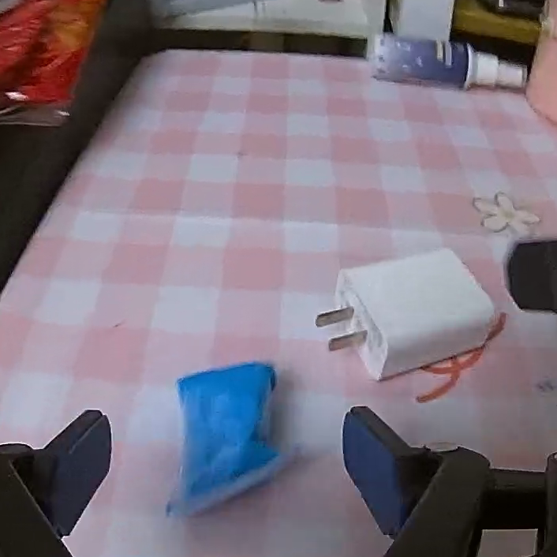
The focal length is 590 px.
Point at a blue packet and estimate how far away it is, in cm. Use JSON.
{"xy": [227, 433], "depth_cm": 18.7}
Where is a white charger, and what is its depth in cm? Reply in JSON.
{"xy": [411, 311], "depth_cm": 21.6}
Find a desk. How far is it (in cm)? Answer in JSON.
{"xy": [229, 177], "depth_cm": 32.0}
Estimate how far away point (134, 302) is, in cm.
25.6
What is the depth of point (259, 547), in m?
0.178
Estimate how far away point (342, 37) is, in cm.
49.3
